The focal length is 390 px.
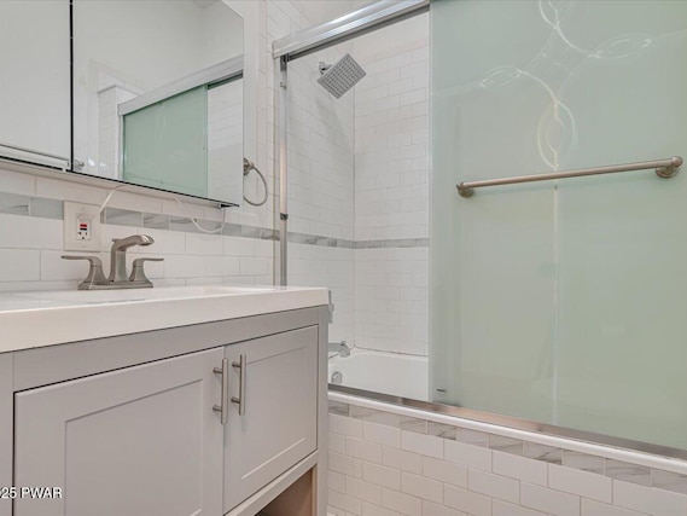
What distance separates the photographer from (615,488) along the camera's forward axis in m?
1.08

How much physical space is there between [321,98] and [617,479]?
7.24 feet

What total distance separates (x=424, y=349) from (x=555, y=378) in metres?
1.14

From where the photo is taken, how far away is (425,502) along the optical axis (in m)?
1.38

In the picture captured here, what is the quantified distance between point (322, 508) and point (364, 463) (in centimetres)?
31

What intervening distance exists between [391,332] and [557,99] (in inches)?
65.5

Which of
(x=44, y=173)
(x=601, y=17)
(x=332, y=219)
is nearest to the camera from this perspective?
(x=44, y=173)

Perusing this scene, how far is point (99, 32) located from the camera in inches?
46.6

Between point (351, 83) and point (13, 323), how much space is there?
2020mm

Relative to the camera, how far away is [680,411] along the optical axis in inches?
43.8

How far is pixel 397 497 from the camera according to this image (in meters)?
1.43

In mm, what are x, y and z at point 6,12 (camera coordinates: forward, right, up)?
(989, -820, 598)

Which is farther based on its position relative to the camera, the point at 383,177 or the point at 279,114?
the point at 383,177

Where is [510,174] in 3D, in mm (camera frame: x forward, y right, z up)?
(1392, 600, 300)

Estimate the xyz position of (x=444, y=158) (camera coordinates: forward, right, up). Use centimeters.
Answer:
(152, 40, 39)

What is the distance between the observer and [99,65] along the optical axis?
1183 mm

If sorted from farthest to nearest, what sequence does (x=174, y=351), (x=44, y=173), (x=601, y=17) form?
(x=601, y=17) > (x=44, y=173) > (x=174, y=351)

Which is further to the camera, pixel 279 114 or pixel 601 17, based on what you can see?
pixel 279 114

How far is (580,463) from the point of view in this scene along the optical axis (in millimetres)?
1133

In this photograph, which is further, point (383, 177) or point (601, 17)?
point (383, 177)

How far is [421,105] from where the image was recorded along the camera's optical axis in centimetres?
247

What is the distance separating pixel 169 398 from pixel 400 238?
194 cm

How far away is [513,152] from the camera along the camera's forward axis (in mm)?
1387
